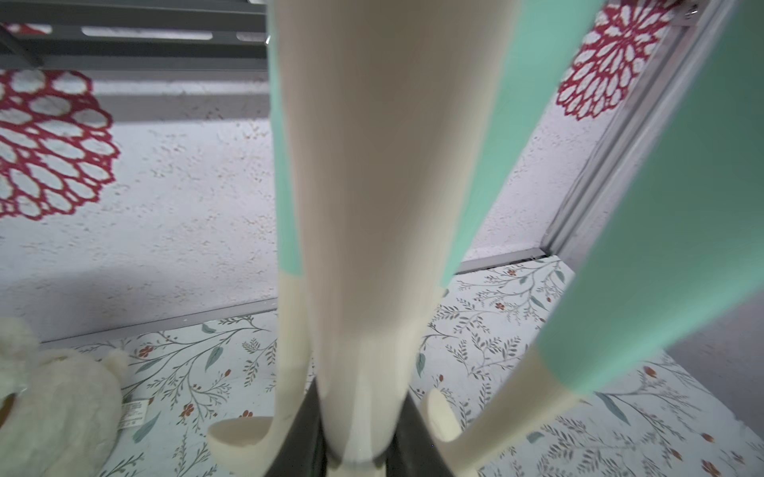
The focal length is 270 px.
From the end effector fingertips to the plush dog it is 313 millimeters.
